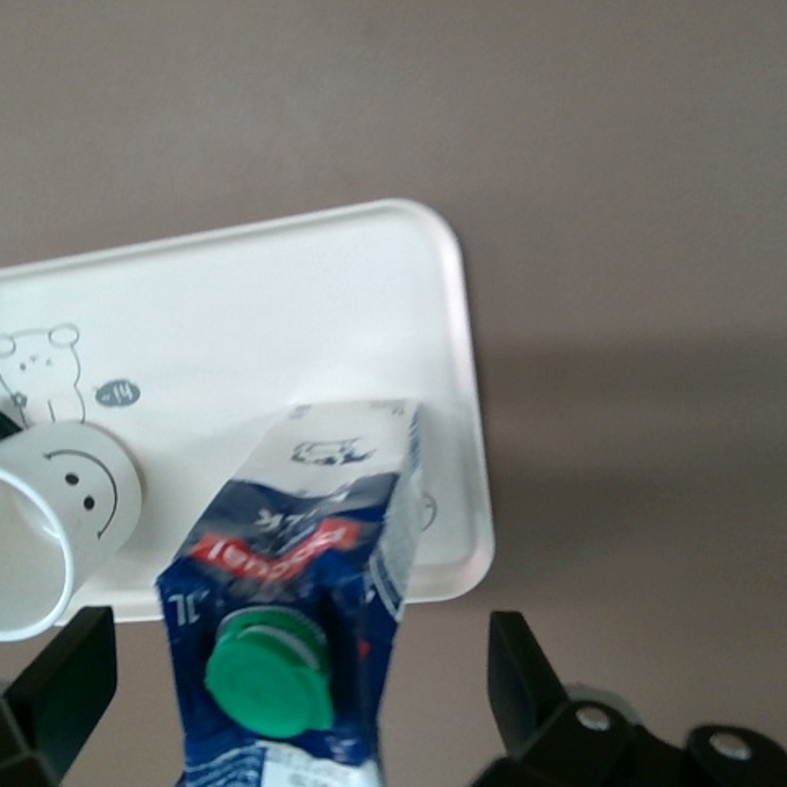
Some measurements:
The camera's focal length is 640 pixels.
Which would need a bigger patch of clear table to be put down, the green cap @ <268, 676> or the white cup?
The white cup
If the green cap @ <268, 676> tows the white cup behind it, which way is the pair heading in the image, right or left?
Right
If this photo were rotated a quarter turn clockwise, would the green cap @ <268, 676> end up below or above the white cup?
Below
If a list named the white cup as the compact one and the green cap @ <268, 676> as the bulky one, would the list contain an error?
Yes
If the camera may only move in a straight line, which of the white cup or the green cap @ <268, 676> is the longer trip to bump?
The white cup
In a nearest-first ordering of the white cup and the green cap @ <268, 676> by distance from the camera, would placing the green cap @ <268, 676> first be correct or wrong?
Correct
